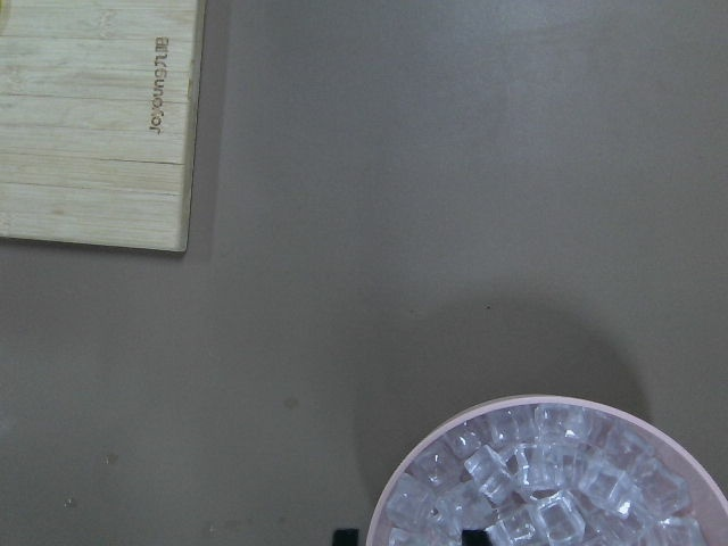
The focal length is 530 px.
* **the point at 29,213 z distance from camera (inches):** 16.0
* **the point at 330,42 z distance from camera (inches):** 15.3
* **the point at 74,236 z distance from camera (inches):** 15.8
